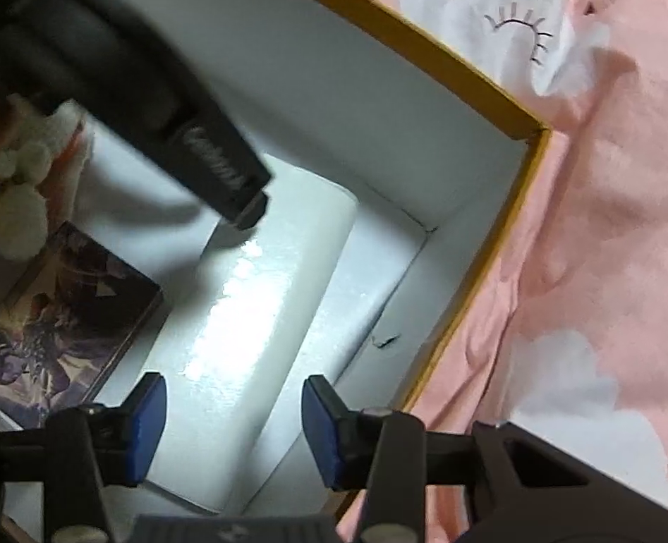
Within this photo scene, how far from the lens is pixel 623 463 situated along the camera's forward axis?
235 mm

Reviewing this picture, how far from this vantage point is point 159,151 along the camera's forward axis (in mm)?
107

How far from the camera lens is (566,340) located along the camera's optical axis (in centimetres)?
24.1

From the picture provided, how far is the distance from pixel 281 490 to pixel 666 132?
11.43 inches

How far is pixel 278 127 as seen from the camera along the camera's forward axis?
0.852 feet

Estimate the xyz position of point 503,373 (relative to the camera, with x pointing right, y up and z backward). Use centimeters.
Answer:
(8.6, -5.0, -25.0)

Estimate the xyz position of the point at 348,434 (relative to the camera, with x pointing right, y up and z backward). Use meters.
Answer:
(0.004, -0.032, -0.103)

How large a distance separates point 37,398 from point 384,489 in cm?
19.3

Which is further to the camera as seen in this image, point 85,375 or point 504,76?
point 504,76

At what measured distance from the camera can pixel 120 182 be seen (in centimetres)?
25.0

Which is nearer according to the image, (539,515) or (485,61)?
(539,515)

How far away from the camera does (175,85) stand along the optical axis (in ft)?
0.33

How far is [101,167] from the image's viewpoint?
24.8 cm

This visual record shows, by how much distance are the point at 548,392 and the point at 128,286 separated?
8.06 inches

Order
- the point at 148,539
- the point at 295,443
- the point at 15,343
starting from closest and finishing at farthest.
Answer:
1. the point at 148,539
2. the point at 15,343
3. the point at 295,443

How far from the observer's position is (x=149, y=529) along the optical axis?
5.5 centimetres

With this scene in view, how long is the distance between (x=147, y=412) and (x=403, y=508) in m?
0.06

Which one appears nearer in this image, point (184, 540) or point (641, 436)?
point (184, 540)

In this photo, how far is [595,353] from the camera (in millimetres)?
236

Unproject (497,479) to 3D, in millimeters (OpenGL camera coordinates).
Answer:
(26, -31, -74)

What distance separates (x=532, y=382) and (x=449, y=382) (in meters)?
0.04

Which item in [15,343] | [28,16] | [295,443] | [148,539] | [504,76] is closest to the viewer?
[148,539]

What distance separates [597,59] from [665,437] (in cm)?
22.7
